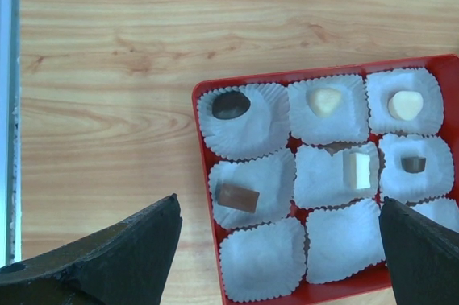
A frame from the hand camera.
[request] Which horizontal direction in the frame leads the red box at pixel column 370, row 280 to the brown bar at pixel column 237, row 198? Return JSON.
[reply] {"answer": "left"}
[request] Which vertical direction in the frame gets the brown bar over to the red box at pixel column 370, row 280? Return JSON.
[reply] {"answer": "down"}
